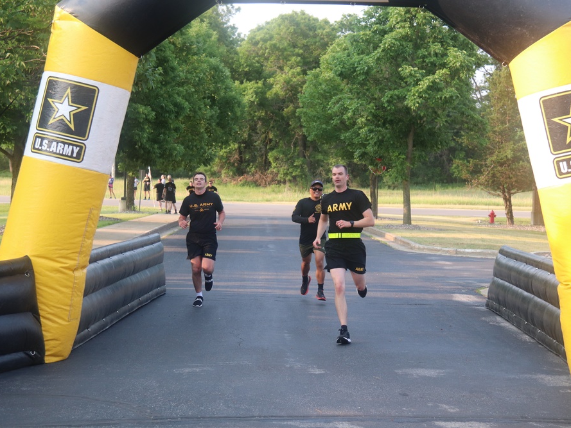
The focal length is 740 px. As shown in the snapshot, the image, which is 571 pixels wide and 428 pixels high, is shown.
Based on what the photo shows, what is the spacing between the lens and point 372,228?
28.6 m

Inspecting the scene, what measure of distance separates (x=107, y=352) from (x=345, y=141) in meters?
28.4

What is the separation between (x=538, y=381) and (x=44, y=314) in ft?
15.7

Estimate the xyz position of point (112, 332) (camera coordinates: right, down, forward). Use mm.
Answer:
(-2072, 1425, 8937)

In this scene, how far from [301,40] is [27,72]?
2317 inches

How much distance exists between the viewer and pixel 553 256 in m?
7.00

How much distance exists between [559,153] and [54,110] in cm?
502

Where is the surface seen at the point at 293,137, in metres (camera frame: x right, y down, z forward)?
(0.87, -7.93, 77.06)

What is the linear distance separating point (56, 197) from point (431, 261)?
476 inches

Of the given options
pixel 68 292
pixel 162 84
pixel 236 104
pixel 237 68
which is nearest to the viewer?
pixel 68 292

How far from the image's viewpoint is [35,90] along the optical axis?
20.4m

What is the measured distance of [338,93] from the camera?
38566mm

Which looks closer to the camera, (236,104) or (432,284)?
(432,284)

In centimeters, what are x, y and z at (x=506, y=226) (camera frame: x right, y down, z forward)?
(950, 55, 3185)

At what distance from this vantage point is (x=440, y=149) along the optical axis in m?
31.3

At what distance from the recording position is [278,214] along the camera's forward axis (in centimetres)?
4035

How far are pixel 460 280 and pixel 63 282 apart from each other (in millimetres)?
8936

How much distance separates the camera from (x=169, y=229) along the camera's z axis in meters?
28.0

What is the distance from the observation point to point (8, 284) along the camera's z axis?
710cm

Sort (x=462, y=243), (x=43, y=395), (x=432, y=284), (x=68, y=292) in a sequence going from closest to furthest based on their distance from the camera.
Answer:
(x=43, y=395), (x=68, y=292), (x=432, y=284), (x=462, y=243)

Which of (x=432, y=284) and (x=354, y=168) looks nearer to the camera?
(x=432, y=284)

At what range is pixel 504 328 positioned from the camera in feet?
31.2

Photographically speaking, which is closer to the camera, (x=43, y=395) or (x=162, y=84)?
(x=43, y=395)
